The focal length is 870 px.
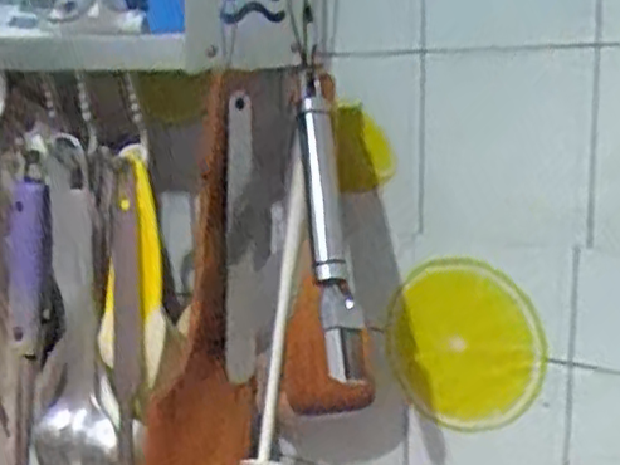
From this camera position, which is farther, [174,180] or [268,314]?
[174,180]

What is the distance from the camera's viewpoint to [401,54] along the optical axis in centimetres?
50.7

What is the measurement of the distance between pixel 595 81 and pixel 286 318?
0.215 m

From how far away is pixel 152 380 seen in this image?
1.650 ft

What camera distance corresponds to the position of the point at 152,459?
521 millimetres

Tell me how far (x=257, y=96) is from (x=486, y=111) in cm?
12.9

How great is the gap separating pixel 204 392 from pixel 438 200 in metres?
0.176

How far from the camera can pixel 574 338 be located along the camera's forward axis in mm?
470

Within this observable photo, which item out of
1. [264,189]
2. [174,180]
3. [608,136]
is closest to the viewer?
[608,136]

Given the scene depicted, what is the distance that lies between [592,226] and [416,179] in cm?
11.0

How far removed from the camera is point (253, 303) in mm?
497

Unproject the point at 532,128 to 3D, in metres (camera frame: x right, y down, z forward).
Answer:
(0.122, -0.057, 0.474)

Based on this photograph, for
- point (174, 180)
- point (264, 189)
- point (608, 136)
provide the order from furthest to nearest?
1. point (174, 180)
2. point (264, 189)
3. point (608, 136)

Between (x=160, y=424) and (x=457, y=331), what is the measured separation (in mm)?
181

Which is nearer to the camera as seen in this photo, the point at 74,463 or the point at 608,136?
the point at 608,136

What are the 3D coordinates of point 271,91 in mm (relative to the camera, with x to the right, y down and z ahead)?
(-22, -80, 494)

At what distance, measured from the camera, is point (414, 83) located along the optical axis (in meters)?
0.510

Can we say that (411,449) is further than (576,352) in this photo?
Yes

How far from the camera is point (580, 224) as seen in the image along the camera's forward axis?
463 mm

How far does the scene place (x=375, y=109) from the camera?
1.781 ft

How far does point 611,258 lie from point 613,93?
86 millimetres

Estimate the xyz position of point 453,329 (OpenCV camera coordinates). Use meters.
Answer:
(0.084, 0.057, 0.507)

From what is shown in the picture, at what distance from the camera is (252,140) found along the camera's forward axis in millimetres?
472
